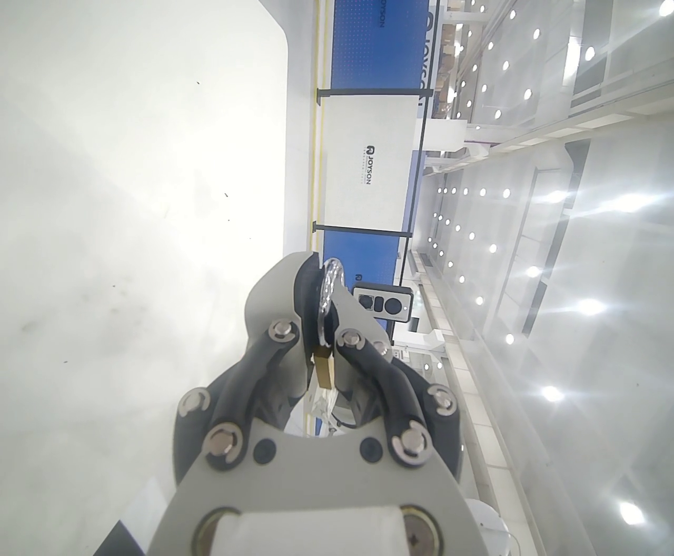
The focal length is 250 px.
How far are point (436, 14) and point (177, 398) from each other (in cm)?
349.5

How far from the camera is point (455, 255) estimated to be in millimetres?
7353

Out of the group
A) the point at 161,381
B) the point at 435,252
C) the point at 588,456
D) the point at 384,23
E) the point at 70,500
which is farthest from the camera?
the point at 435,252

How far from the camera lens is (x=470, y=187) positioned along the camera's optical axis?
6.833 meters

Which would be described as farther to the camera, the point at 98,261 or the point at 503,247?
the point at 503,247

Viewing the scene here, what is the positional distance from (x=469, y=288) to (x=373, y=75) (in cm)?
588.8

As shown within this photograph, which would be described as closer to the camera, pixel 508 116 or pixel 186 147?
pixel 186 147

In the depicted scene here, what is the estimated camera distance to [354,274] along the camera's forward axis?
10.891ft

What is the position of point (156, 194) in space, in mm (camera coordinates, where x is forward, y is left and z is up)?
(248, 173, 84)

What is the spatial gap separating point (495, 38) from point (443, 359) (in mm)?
7739

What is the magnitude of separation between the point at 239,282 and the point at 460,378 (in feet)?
23.366

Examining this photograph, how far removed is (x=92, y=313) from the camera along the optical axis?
20.2 cm

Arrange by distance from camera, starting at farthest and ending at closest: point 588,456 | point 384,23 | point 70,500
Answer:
point 588,456 > point 384,23 > point 70,500

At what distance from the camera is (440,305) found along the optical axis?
7.542 meters

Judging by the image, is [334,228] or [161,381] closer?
[161,381]

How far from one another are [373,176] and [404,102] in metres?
0.755

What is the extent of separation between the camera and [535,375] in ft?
15.132

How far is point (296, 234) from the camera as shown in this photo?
8.918 feet

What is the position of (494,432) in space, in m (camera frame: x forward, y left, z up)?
(5.411, -3.746, -3.461)

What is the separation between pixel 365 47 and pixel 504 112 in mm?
4537

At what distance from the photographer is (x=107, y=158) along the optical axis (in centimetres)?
19.4

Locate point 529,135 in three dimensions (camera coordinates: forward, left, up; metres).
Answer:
(4.433, -3.756, 2.654)

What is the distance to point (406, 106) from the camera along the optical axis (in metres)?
2.470
